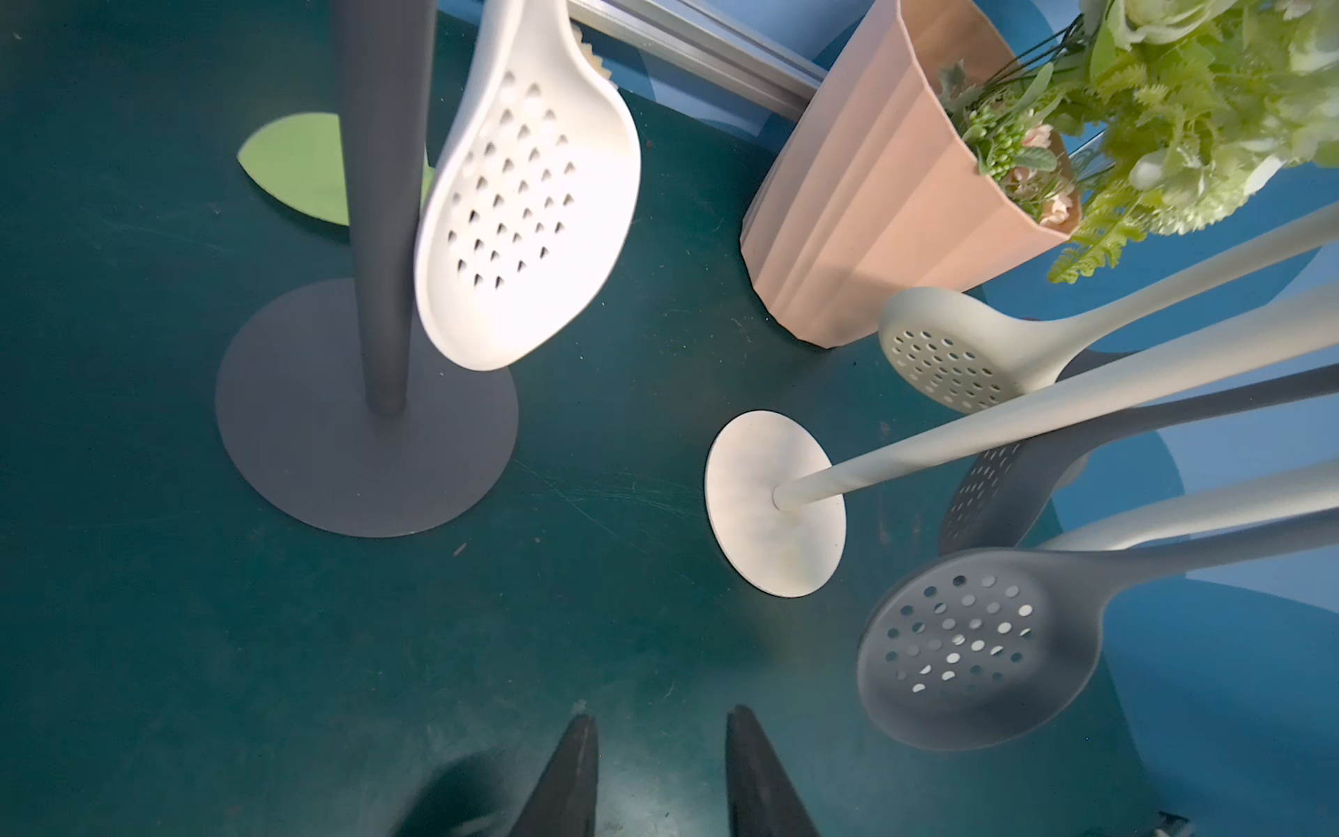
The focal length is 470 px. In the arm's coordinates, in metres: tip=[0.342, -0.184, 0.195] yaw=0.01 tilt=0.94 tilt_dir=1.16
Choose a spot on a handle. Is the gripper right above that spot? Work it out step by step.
Handle: at (1206, 347)
Spot straight below the gripper: (494, 673)
Error right in the picture ~ 0.191 m
Error up in the picture ~ 0.105 m
Picture right, in the arm's axes = (cos(yaw), sin(yaw)) = (cos(0.01), sin(0.01)) = (1.000, 0.010)
Picture up, in the arm's axes = (-sin(yaw), cos(yaw)) = (-0.010, 1.000)
Move = error right * picture right + error up * picture up = 0.191 * (1.000, 0.010) + 0.105 * (-0.010, 1.000) = (0.190, 0.107) m
New position = tip + move = (0.342, -0.184) + (0.190, 0.107) = (0.532, -0.077) m
Length of the move = sqrt(0.190**2 + 0.107**2) = 0.218 m
Lined up (within 0.02 m)? 0.218 >= 0.02, so no
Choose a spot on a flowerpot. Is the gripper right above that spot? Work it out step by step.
Flowerpot: at (876, 213)
Spot straight below the gripper: (494, 673)
Error right in the picture ~ 0.185 m
Error up in the picture ~ 0.255 m
Picture right, in the arm's axes = (cos(yaw), sin(yaw)) = (cos(0.01), sin(0.01)) = (1.000, 0.010)
Picture up, in the arm's axes = (-sin(yaw), cos(yaw)) = (-0.010, 1.000)
Move = error right * picture right + error up * picture up = 0.185 * (1.000, 0.010) + 0.255 * (-0.010, 1.000) = (0.182, 0.257) m
New position = tip + move = (0.342, -0.184) + (0.182, 0.257) = (0.524, 0.073) m
Length of the move = sqrt(0.182**2 + 0.257**2) = 0.315 m
Lined up (within 0.02 m)? 0.315 >= 0.02, so no
